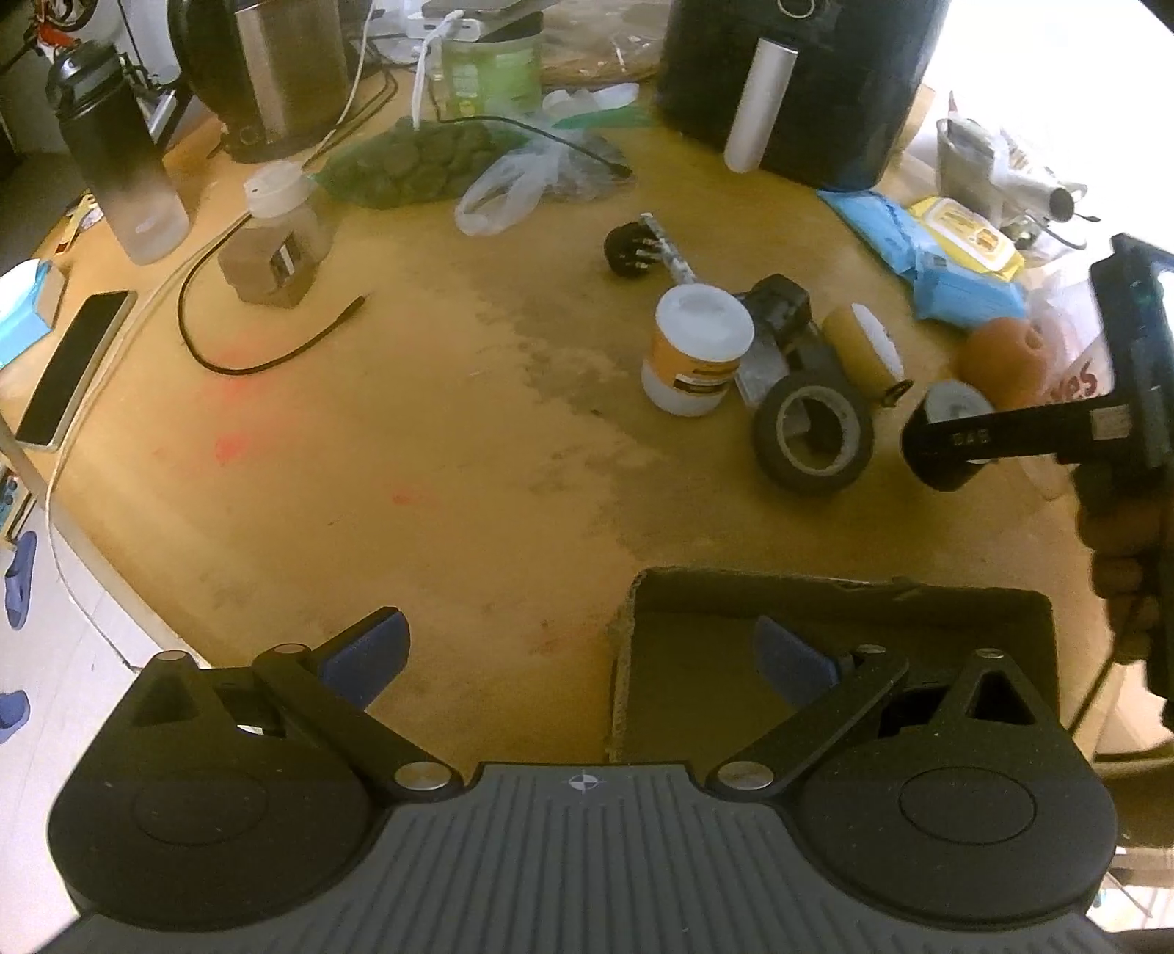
Between the white lid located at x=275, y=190 and the tape roll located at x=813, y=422, the bigger one in real life is the tape roll.
To sit at the horizontal centre of the frame, the tape roll should move left.
Compared with the white-lidded jar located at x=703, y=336, the white lid sits to the left in the photo.
Toward the kettle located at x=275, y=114, the tape roll must move in the image in this vertical direction: up.
from the camera's view, the white-lidded jar is, relative to the kettle, on the right.
